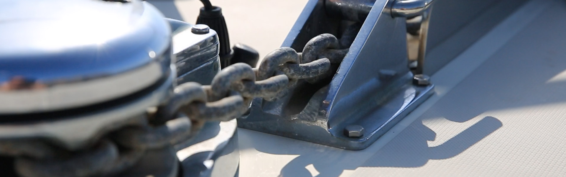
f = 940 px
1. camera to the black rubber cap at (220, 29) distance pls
80.0 centimetres from the camera.
